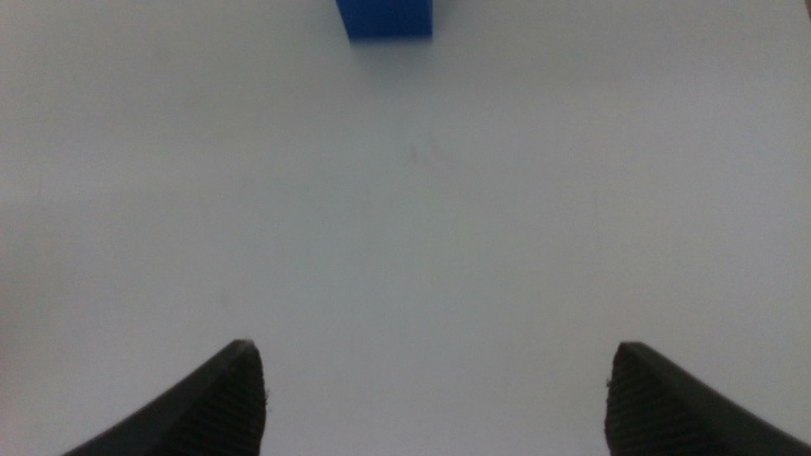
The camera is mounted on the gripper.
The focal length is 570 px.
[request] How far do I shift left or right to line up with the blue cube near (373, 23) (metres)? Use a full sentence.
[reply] In the left-right direction, the blue cube near (373, 23) is displaced from the claw by 0.026 metres to the left.
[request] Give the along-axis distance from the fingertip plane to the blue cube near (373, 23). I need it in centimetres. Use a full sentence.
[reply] Ignoring sideways offset, the blue cube near (373, 23) is ahead of the fingertips along the approach axis by 24.2 centimetres.
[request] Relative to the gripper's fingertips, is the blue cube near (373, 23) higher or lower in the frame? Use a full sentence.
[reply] In the frame, the blue cube near (373, 23) appears higher than the gripper's fingertips.
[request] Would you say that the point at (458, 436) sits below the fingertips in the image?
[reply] Yes.
